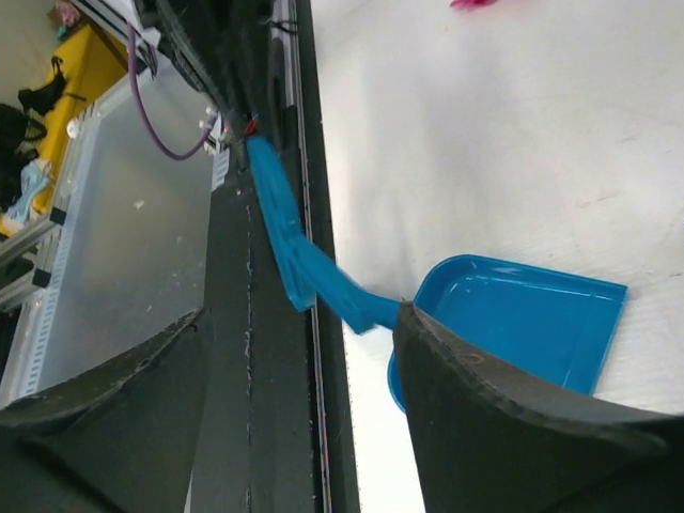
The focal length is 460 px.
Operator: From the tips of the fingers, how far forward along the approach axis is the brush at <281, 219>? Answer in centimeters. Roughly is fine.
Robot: Roughly 9 centimeters.
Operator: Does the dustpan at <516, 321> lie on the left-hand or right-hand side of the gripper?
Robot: Right.
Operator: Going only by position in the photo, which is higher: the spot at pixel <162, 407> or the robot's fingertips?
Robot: The robot's fingertips.
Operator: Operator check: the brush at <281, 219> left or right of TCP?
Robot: Left.
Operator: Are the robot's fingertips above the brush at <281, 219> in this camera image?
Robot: No.
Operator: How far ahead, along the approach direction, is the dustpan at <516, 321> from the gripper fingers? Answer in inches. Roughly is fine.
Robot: Roughly 3 inches.
